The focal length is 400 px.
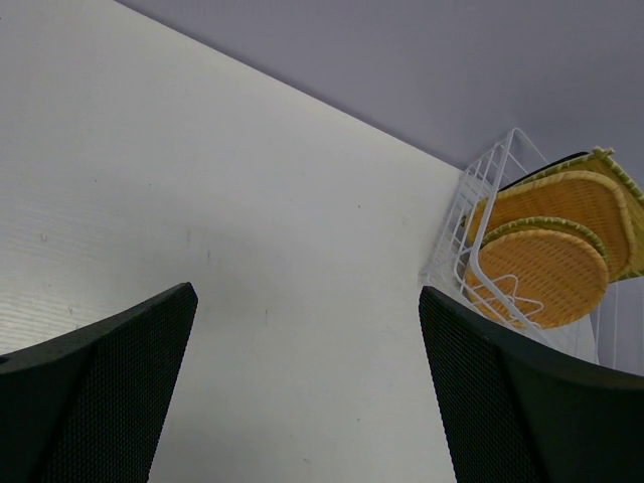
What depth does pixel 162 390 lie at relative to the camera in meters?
0.120

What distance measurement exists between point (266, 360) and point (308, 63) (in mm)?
375

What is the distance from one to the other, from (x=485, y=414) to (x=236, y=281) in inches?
13.73

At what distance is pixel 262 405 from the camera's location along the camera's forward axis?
39.2cm

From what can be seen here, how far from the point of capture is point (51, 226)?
0.336 metres

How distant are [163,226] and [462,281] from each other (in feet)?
1.405

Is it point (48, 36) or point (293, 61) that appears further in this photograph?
point (293, 61)

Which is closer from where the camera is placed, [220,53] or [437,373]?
[437,373]

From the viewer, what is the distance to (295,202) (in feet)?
1.589

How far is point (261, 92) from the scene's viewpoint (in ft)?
1.652

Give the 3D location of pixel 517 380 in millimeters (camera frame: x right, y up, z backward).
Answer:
(37, -26, -74)

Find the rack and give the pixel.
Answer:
(458,215)

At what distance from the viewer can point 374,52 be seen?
0.496 metres

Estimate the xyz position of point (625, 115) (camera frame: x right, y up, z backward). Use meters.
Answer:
(0.462, 0.195, -0.590)

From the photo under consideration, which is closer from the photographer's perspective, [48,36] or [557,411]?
[557,411]

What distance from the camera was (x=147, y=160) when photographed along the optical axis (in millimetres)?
398

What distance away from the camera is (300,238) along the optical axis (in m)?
0.473

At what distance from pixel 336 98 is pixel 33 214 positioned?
0.404 m
